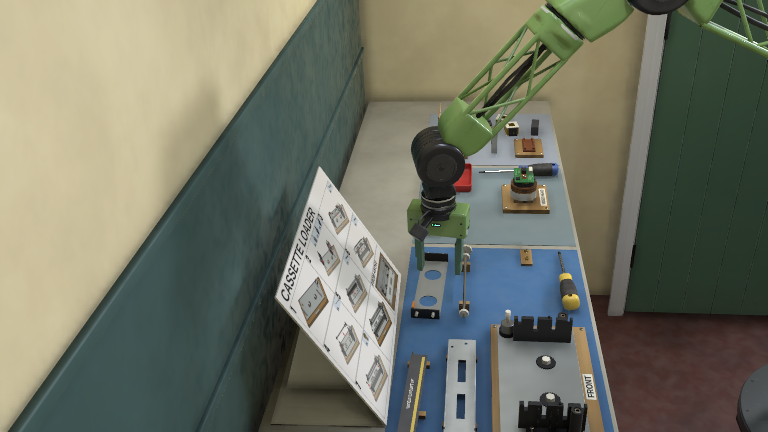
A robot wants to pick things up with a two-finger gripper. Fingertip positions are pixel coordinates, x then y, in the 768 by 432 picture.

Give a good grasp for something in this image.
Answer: [[554, 295], [579, 294]]

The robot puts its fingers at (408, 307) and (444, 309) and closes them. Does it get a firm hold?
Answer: No

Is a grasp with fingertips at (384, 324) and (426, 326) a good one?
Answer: No

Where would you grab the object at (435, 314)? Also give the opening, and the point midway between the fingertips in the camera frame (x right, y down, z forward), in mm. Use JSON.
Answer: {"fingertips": [[406, 316], [442, 319]], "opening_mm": 71, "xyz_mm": [79, 198, 1415]}

